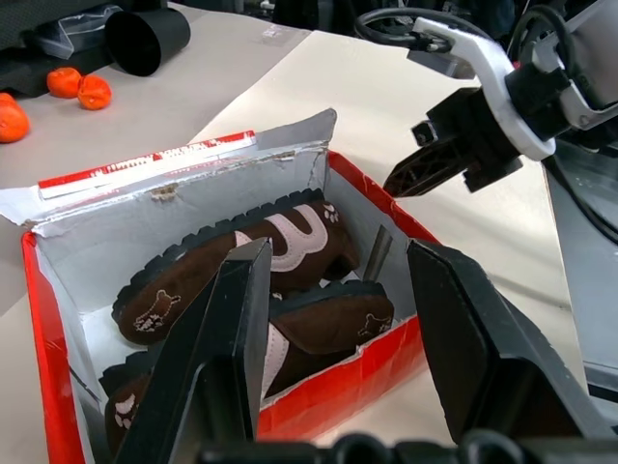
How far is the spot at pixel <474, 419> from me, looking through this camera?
about 0.067 metres

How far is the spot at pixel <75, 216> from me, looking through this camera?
about 0.204 metres

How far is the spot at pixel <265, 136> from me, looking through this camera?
about 0.293 metres

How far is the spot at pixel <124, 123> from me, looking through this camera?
about 0.415 metres

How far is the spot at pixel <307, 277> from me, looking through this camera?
about 0.227 metres

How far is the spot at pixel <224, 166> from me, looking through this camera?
about 0.236 metres

